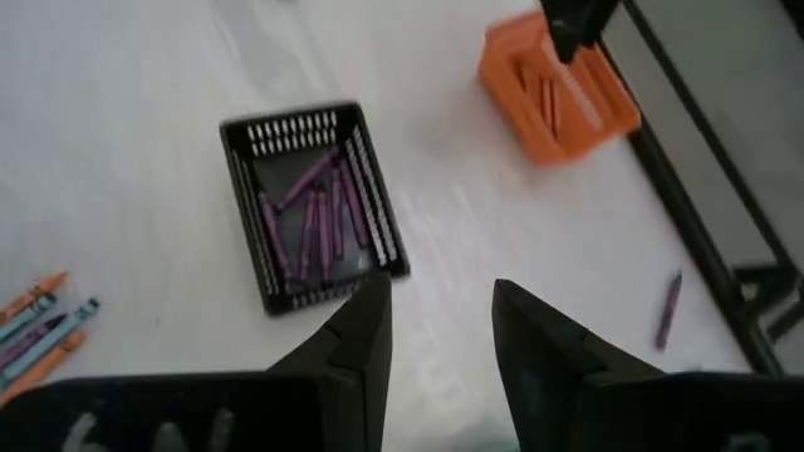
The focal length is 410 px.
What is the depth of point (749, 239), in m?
1.422
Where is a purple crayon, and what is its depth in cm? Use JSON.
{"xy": [356, 211], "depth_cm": 36.7}
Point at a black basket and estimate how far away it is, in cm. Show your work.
Position in the image: (274, 143)
Edges: (290, 112), (339, 296)
Size in the image = sqrt((339 - 290)**2 + (296 - 112)**2) = 190 px
True size ~ 15.3 cm
Distance from the camera = focal length * true size / size in the image = 410 * 15.3 / 190 = 33.0 cm
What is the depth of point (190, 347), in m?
0.320
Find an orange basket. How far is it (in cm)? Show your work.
Position in the image: (568, 106)
Edges: (505, 114), (602, 54)
Size in the image = sqrt((602 - 505)**2 + (114 - 54)**2) = 114 px
True size ~ 11.8 cm
Distance from the camera = focal length * true size / size in the image = 410 * 11.8 / 114 = 42.4 cm
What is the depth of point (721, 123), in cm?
160.2
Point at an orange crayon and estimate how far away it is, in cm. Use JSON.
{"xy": [52, 283], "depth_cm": 30.2}
